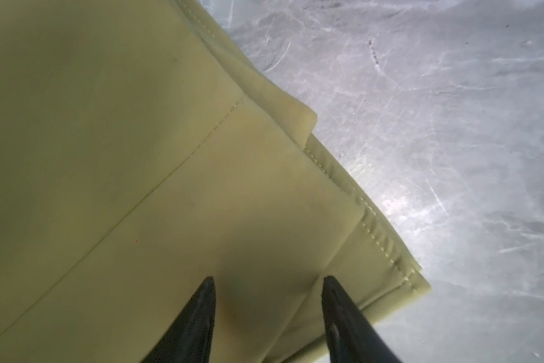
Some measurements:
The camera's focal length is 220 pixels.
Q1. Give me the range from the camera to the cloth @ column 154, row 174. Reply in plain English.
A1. 108 mm or so.

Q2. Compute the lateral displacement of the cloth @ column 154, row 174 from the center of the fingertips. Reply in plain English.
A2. Maybe 57 mm left.

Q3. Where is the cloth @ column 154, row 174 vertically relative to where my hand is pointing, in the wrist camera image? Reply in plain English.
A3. You need 35 mm up.

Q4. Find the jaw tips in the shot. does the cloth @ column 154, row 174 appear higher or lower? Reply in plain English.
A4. In the shot, the cloth @ column 154, row 174 appears higher than the jaw tips.

